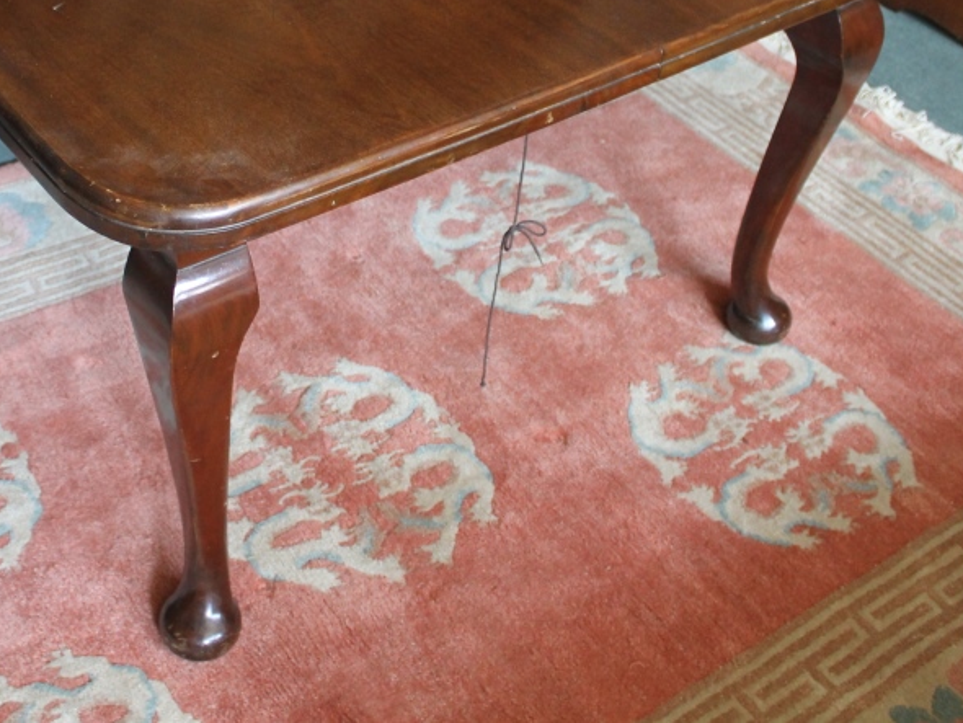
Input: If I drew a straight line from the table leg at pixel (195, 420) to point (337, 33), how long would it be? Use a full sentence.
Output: From the table leg at pixel (195, 420) to point (337, 33) it is 0.53 metres.
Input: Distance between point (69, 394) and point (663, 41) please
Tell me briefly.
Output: distance from point (69, 394) to point (663, 41) is roughly 1.11 metres
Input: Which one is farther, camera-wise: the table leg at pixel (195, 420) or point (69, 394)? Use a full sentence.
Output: Seen from the camera, of the table leg at pixel (195, 420) and point (69, 394) the further one is point (69, 394).
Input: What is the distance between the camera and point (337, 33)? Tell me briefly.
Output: Point (337, 33) lies at roughly 2.67 metres from the camera.
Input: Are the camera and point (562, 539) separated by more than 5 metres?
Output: no
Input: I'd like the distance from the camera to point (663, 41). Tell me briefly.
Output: The camera sees point (663, 41) at a depth of 2.67 metres.
